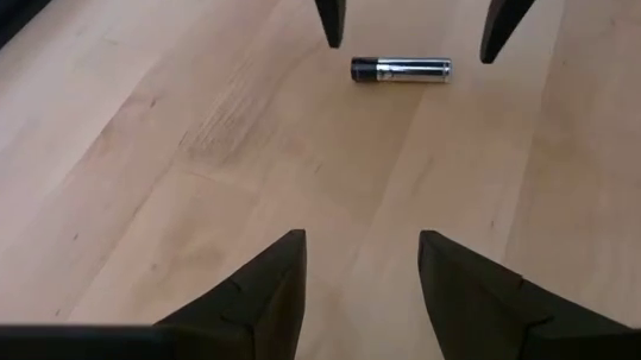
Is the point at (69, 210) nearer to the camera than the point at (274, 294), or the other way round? the point at (274, 294)
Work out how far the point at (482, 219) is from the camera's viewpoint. roughly 13.4 cm
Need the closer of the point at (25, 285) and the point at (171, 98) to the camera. the point at (25, 285)
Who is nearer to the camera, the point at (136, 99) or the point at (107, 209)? the point at (107, 209)
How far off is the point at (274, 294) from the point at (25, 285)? roughly 14.4 cm
